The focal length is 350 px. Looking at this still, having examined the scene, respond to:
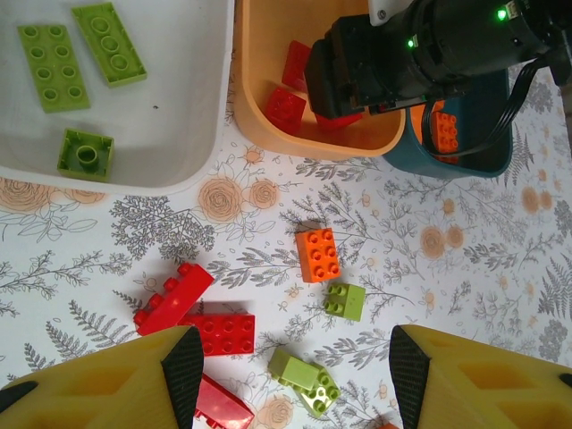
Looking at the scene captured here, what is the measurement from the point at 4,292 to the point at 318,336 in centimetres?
25.4

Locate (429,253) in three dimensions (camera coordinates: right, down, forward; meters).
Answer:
(0.167, 0.046, 0.413)

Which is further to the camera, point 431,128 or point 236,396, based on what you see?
point 431,128

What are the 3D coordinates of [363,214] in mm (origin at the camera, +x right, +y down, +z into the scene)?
(81, 0, 378)

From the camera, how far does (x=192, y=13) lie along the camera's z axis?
317mm

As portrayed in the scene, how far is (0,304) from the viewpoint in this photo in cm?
23.7

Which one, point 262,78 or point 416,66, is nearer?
point 416,66

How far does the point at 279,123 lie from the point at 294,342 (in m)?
0.205

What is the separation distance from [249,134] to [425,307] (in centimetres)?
27.8

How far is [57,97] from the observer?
0.829 feet

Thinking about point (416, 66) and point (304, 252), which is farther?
point (304, 252)

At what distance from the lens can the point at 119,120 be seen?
11.08 inches

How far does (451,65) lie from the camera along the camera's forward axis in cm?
20.0

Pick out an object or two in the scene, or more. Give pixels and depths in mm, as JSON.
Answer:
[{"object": "white dish", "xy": [179, 134], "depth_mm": 300}, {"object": "orange brick", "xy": [444, 131], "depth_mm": 429}, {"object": "teal dish", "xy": [490, 159], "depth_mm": 410}]

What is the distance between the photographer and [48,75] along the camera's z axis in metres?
0.256

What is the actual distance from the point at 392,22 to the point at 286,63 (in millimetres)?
144

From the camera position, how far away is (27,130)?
0.253 metres

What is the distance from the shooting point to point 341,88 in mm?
265
